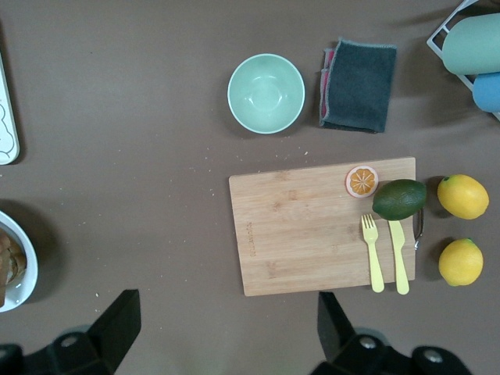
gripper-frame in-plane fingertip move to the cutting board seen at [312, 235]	right: 5.0 inches, down: 2.8 inches
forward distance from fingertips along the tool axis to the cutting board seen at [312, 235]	15.2 inches
